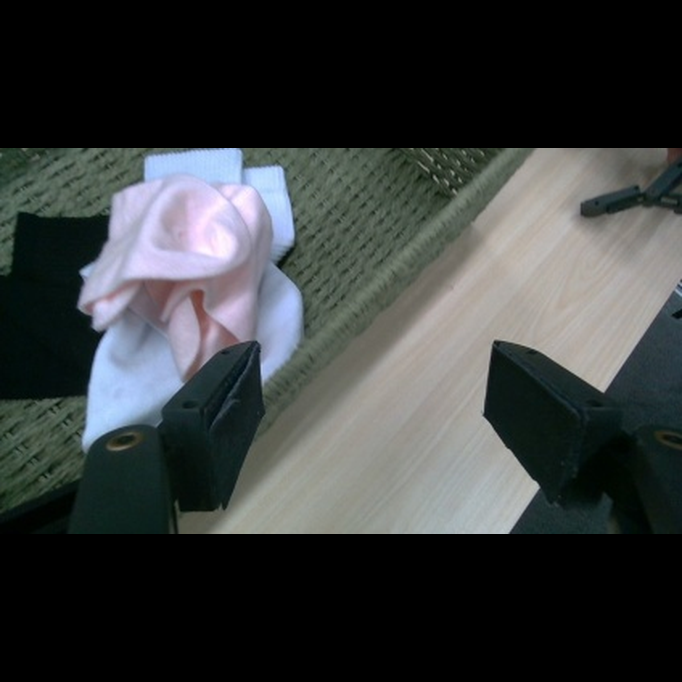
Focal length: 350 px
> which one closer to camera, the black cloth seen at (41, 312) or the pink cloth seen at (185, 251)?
The pink cloth
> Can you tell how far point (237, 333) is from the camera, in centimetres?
19.2 centimetres
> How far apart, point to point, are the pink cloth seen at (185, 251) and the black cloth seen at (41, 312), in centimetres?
10.7 centimetres
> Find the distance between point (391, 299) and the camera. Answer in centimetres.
25.7 centimetres
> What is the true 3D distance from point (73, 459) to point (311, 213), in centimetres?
22.8 centimetres
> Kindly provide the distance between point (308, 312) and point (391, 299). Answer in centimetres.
6.2 centimetres
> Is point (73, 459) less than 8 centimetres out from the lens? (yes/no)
No
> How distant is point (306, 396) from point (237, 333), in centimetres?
7.7 centimetres
